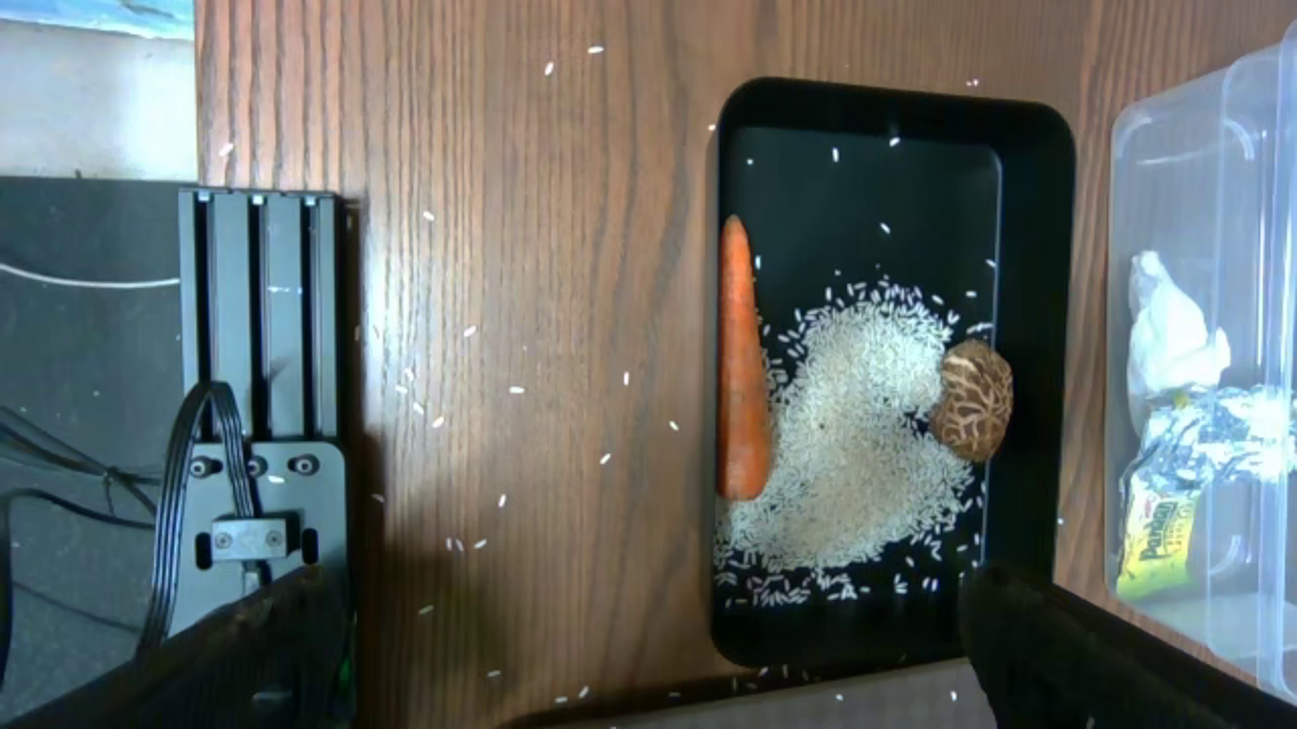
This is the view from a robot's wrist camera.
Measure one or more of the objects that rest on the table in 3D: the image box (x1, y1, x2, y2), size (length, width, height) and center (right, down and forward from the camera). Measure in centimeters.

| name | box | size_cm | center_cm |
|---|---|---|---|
| black rectangular tray | [709, 79, 1076, 672] | [29.8, 17.9, 3.4] | [12.4, 1.5, 33.5] |

